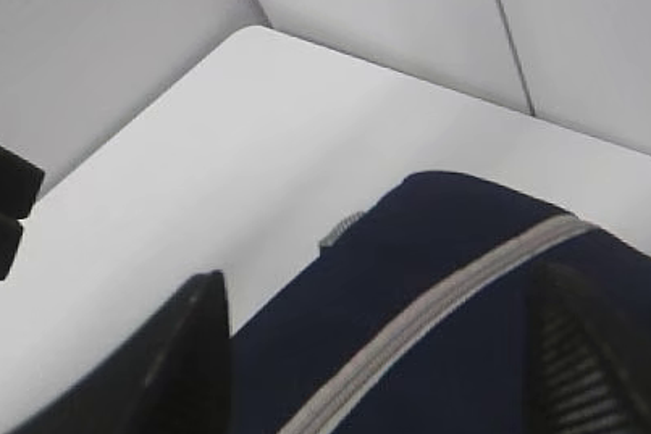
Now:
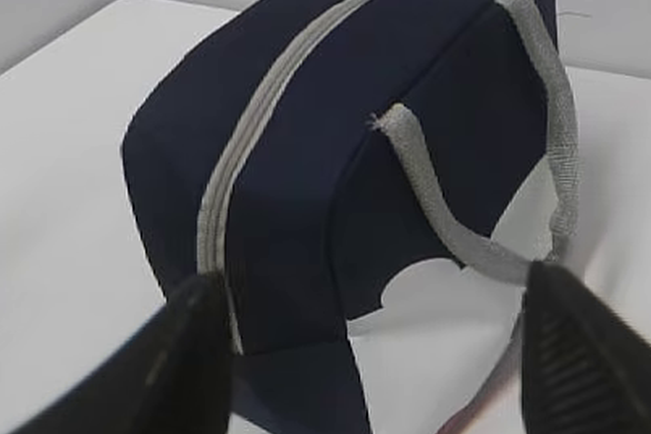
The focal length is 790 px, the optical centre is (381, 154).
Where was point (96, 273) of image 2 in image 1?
out of view
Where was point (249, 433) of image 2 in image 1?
out of view
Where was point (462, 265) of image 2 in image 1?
out of view
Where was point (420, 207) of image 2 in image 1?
out of view
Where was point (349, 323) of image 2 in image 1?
out of view
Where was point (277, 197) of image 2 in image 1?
out of view
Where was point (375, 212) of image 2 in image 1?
out of view
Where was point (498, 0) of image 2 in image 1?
hidden
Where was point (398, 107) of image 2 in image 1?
out of view
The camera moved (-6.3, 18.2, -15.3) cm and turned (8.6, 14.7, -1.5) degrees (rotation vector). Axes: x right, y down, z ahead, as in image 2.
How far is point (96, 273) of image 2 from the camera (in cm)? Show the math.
Match in image 1: out of view, so can't triangulate
Estimated depth ≈ 59.5 cm
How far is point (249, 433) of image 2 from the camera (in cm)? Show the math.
Match in image 1: out of view, so can't triangulate
Estimated depth ≈ 45.9 cm
